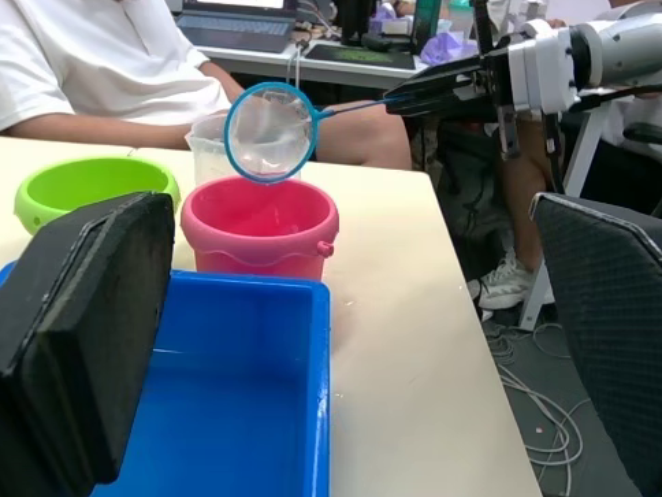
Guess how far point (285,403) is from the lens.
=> 13.0 inches
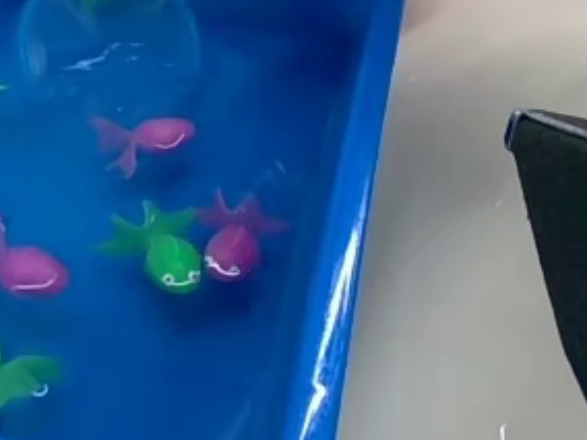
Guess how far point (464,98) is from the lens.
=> 14.6 inches
